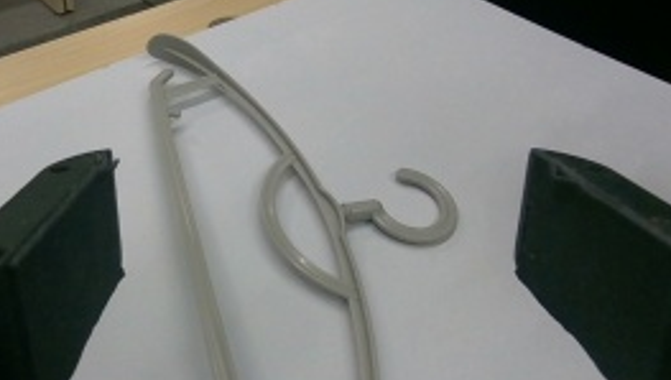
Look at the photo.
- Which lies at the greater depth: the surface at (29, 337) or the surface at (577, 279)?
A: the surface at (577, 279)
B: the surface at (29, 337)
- A
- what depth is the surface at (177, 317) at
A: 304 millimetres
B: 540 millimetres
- A
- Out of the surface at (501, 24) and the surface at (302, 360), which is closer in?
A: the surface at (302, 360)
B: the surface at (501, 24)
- A
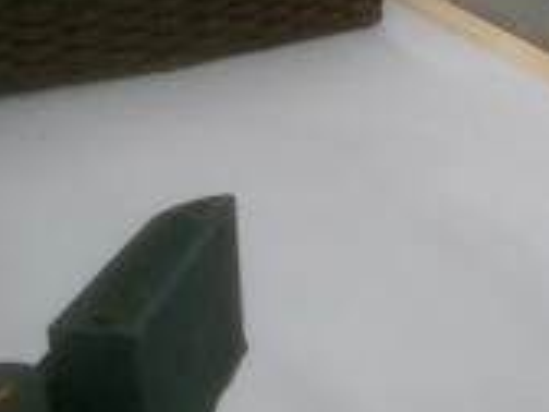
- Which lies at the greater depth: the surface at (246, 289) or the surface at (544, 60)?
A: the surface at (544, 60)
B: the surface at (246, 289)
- A
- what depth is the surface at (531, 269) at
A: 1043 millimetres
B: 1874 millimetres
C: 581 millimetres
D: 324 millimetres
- D
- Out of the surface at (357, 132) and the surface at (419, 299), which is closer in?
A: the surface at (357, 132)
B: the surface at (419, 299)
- B
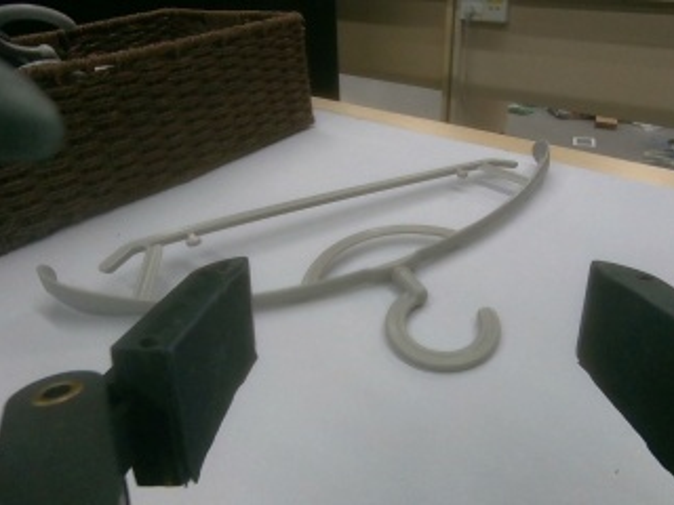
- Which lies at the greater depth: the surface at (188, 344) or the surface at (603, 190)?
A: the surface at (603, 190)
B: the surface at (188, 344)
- A
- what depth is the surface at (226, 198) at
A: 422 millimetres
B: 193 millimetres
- A
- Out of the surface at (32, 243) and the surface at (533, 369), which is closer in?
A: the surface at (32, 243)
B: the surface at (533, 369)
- B
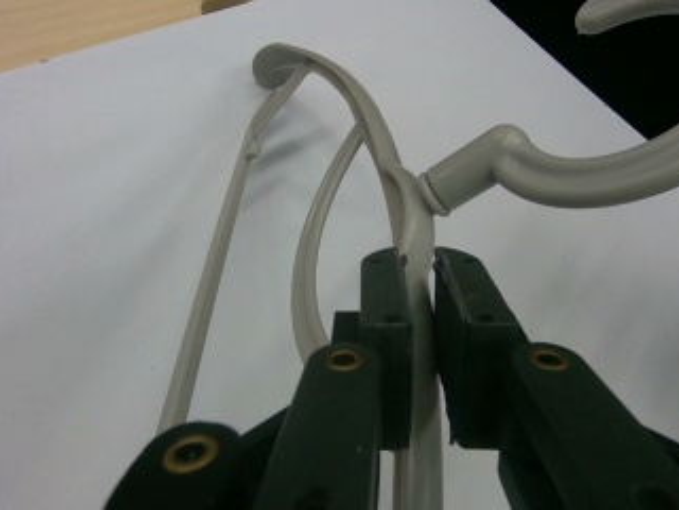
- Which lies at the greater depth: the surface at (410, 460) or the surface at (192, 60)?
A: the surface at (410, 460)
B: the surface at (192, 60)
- B
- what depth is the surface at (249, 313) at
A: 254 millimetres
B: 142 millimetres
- A
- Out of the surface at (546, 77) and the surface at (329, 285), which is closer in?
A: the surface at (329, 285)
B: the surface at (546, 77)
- A
